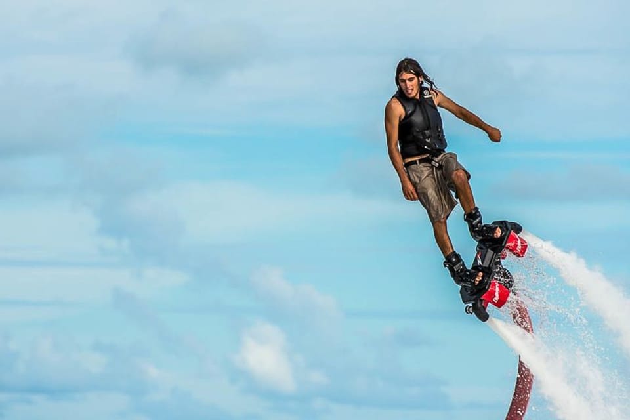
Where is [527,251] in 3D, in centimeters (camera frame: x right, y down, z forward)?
(514, 101, 4038)

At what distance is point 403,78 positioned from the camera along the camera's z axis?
39.0 meters

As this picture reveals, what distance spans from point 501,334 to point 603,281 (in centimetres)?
291

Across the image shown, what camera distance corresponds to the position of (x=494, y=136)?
4028 centimetres

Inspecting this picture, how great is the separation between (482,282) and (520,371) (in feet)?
11.0

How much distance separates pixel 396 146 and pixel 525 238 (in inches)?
163

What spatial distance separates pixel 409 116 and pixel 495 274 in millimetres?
4419

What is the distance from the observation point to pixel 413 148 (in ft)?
129

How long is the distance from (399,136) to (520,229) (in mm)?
3816

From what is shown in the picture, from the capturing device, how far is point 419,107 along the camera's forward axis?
3931 cm

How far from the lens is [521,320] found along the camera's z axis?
40.9 m

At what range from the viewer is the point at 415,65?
129ft

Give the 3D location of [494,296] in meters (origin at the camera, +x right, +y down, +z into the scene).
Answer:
(4.29, 2.06, 40.03)

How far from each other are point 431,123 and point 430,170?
1120 mm

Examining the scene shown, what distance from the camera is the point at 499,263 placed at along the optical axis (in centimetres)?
4031

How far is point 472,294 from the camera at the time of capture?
40.0 metres

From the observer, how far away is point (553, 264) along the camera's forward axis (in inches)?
1601

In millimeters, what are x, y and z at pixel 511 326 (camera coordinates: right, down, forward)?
(4805, 2848, 40906)
